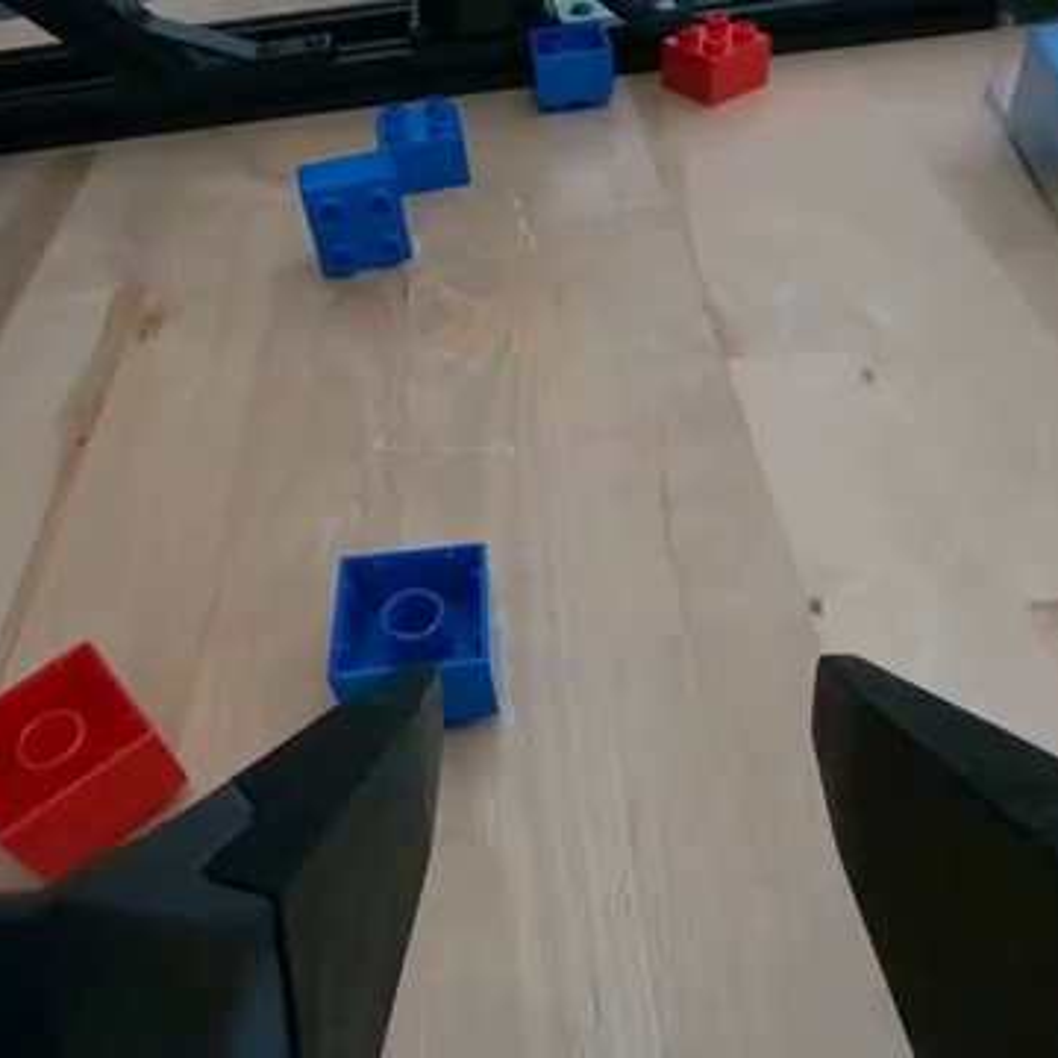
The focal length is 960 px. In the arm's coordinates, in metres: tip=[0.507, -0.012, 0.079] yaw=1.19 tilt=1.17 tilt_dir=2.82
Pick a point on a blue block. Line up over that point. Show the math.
Blue block: at (412, 627)
Where the gripper would land: (663, 968)
Gap right in the picture: about -0.046 m
Gap up in the picture: about 0.066 m
Picture right, in the arm's axes = (cos(yaw), sin(yaw)) = (cos(1.19), sin(1.19)) = (0.372, 0.928)
Picture up, in the arm's axes = (-sin(yaw), cos(yaw)) = (-0.928, 0.372)
Move = gap right * picture right + gap up * picture up = -0.046 * (0.372, 0.928) + 0.066 * (-0.928, 0.372) = (-0.078, -0.018) m
Goal = tip + move = (0.507, -0.012) + (-0.078, -0.018) = (0.429, -0.030) m
Length of the move = sqrt((-0.078)^2 + (-0.018)^2) = 0.080 m
Already lined up (within 0.02 m)? 0.080 >= 0.02, so no
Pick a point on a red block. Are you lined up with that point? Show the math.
Red block: at (54, 753)
Where the gripper would land: (663, 968)
Gap right in the picture: about -0.116 m
Gap up in the picture: about 0.039 m
Picture right, in the arm's axes = (cos(yaw), sin(yaw)) = (cos(1.19), sin(1.19)) = (0.372, 0.928)
Picture up, in the arm's axes = (-sin(yaw), cos(yaw)) = (-0.928, 0.372)
Move = gap right * picture right + gap up * picture up = -0.116 * (0.372, 0.928) + 0.039 * (-0.928, 0.372) = (-0.079, -0.093) m
Goal = tip + move = (0.507, -0.012) + (-0.079, -0.093) = (0.428, -0.105) m
Length of the move = sqrt((-0.079)^2 + (-0.093)^2) = 0.122 m
Lined up (within 0.02 m)? 0.122 >= 0.02, so no
